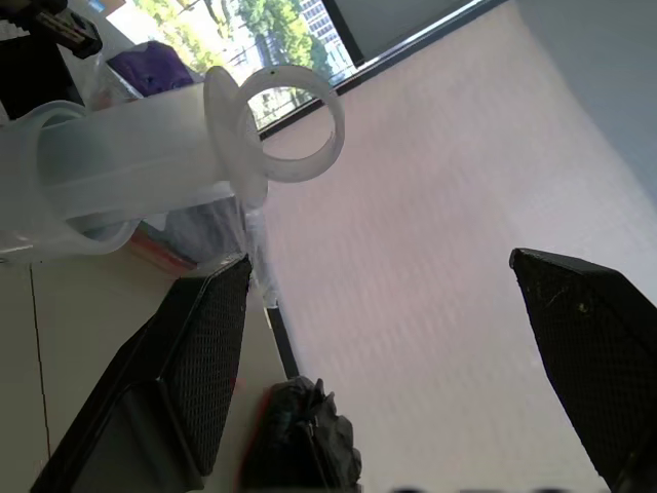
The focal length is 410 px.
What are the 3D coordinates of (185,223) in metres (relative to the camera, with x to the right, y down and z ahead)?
(-0.156, -0.029, 0.457)

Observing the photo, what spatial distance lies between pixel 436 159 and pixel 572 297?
0.787 meters

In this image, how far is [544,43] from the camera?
78.6 centimetres

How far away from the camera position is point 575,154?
2.400 feet

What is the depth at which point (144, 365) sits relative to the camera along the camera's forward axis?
61mm

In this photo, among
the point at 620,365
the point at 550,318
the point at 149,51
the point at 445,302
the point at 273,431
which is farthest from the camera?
the point at 445,302

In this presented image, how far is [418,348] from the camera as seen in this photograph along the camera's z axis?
0.767 m

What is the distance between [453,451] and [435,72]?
73.9 cm

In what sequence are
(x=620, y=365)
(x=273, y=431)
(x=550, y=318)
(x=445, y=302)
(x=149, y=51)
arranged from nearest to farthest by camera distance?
(x=620, y=365) < (x=550, y=318) < (x=273, y=431) < (x=149, y=51) < (x=445, y=302)

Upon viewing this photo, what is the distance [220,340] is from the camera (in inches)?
3.13

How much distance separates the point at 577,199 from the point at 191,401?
2.645 feet

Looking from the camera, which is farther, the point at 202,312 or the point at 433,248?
the point at 433,248

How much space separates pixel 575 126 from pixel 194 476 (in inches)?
34.13

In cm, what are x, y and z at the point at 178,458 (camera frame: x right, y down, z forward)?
(-2.4, 3.4, 6.6)

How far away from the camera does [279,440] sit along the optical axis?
17.82 inches

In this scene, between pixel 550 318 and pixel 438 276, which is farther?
pixel 438 276

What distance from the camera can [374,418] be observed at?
78.0cm

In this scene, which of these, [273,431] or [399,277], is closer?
[273,431]

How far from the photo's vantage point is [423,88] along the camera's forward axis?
858 millimetres

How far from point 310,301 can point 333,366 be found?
5.60 inches

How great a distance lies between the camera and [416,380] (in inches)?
29.87

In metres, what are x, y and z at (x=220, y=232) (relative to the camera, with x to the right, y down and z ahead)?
(-0.133, -0.021, 0.519)
